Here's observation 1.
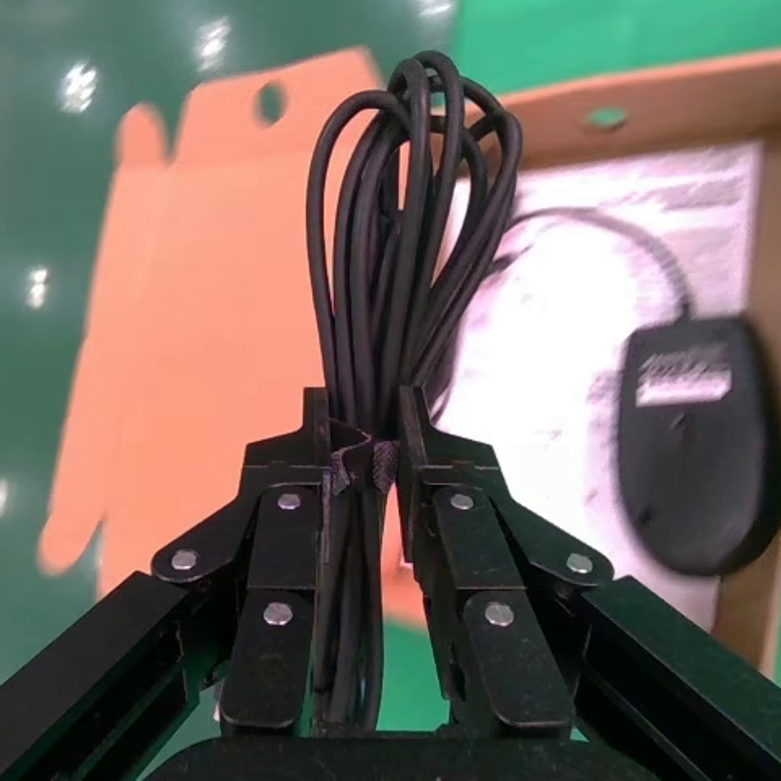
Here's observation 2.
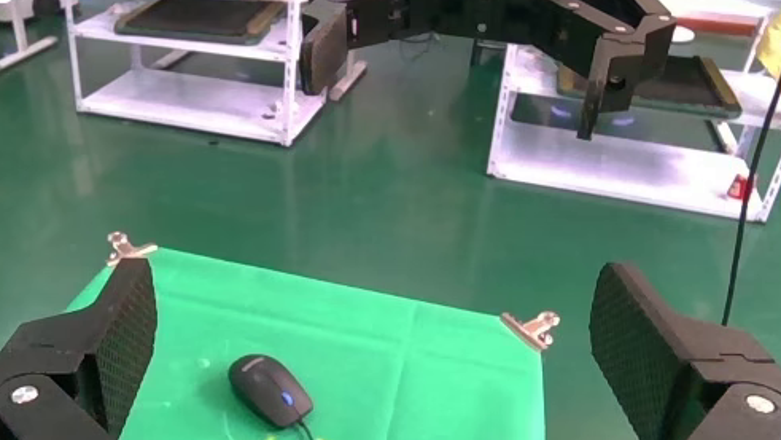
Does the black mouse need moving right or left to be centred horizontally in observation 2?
right
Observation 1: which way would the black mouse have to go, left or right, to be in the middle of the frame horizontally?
left
